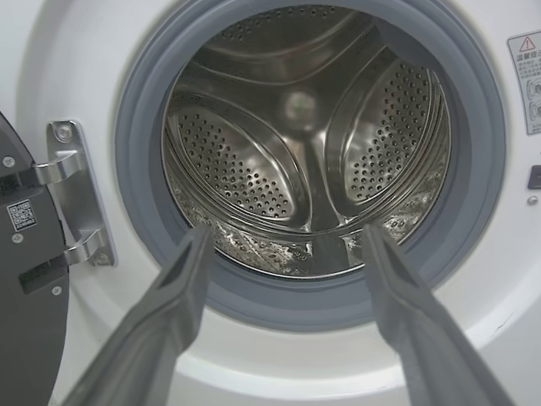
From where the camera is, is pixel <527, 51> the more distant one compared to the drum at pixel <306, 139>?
No.
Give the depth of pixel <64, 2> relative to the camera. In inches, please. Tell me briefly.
Pixel <64, 2> is at a depth of 11.3 inches.
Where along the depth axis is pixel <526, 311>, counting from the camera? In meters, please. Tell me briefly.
The camera sees pixel <526, 311> at a depth of 0.352 meters.
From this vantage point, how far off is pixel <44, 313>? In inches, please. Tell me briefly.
The estimated depth of pixel <44, 313> from the camera is 12.6 inches.
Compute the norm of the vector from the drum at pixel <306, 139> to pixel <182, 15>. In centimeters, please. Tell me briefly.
Measured in 3D, the distance from the drum at pixel <306, 139> to pixel <182, 15> is 47.8 centimeters.
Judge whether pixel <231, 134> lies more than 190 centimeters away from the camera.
No.
